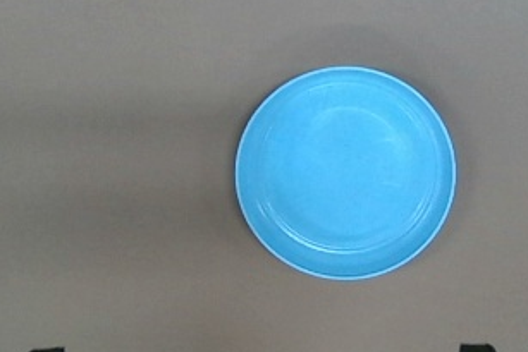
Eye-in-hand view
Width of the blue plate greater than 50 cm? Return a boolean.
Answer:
false
